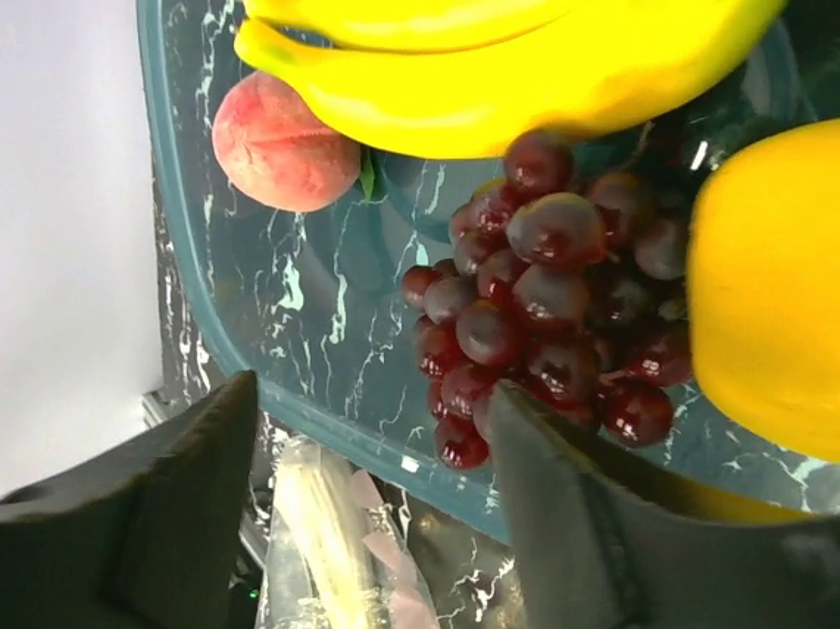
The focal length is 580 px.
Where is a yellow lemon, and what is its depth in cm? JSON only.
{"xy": [762, 268], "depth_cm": 11.5}
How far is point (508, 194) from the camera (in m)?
0.173
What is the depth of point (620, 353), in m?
0.164
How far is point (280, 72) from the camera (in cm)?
21.2
